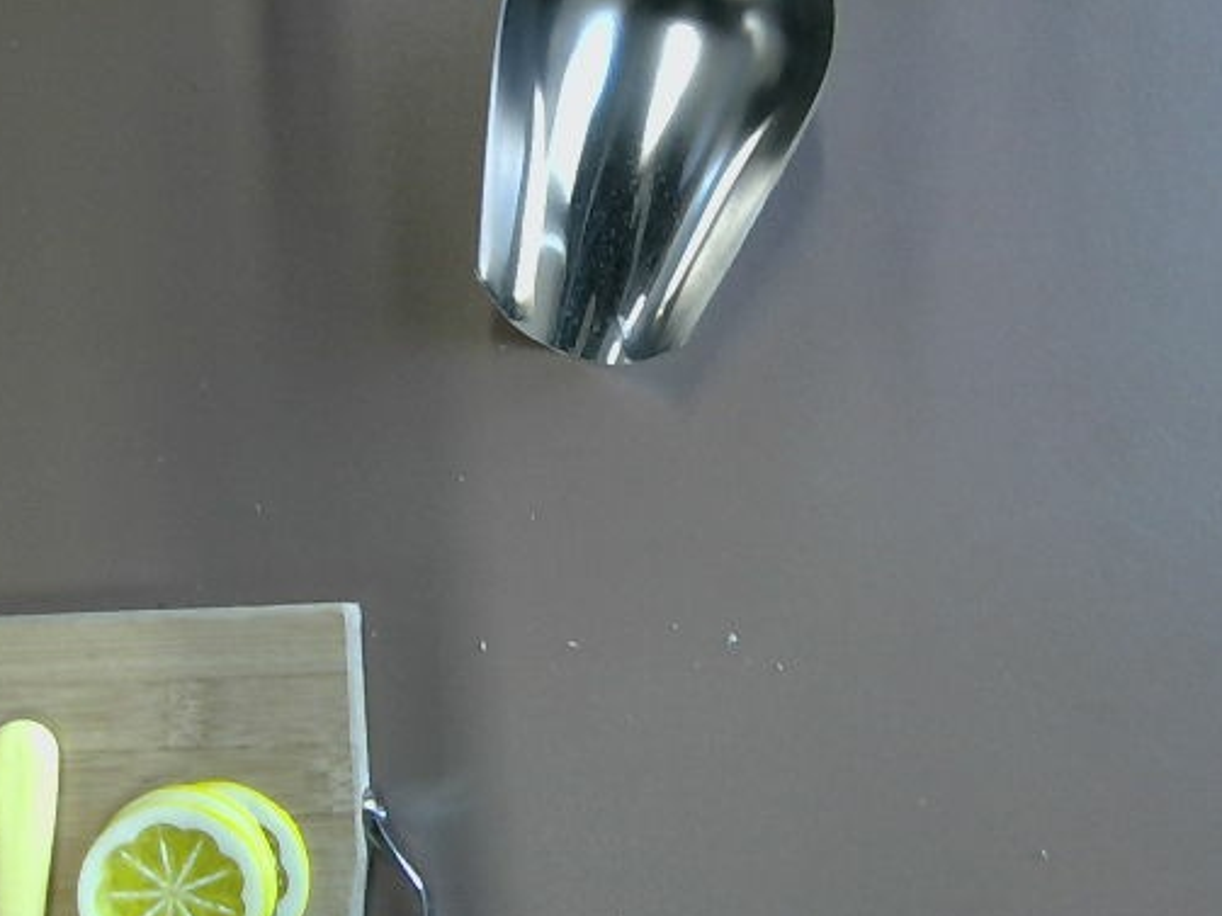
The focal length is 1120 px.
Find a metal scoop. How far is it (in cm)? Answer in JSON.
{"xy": [669, 1], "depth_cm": 33.7}
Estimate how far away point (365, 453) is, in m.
0.369
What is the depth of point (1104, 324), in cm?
36.3
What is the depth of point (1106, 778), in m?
0.364
